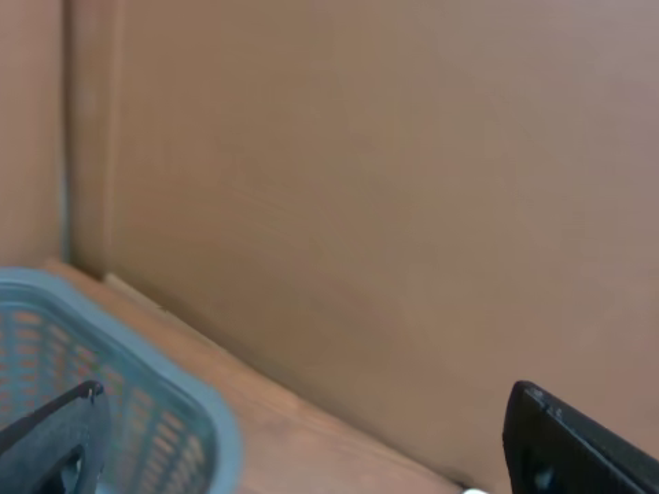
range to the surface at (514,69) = 16.2 inches
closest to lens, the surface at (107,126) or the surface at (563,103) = the surface at (563,103)
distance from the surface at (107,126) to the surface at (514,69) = 20.2 inches
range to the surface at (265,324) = 27.0 inches
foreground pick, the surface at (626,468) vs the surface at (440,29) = the surface at (626,468)
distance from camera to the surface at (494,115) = 17.2 inches
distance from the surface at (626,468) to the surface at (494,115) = 16.6 inches
